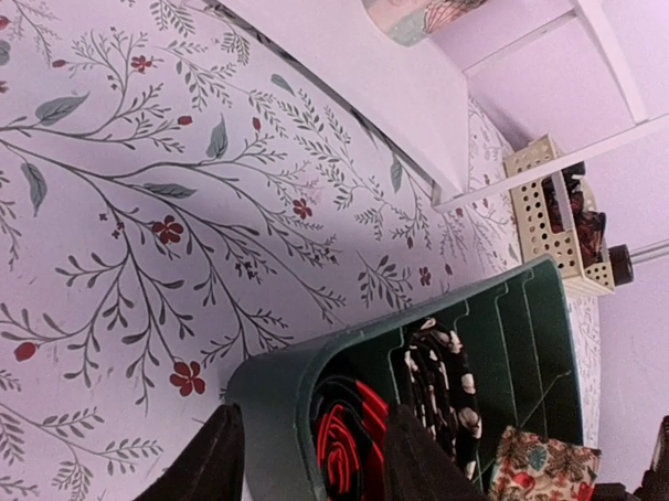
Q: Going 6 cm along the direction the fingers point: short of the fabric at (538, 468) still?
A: no
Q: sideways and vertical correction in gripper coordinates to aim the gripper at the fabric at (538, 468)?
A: right by 14.5 cm / down by 12.8 cm
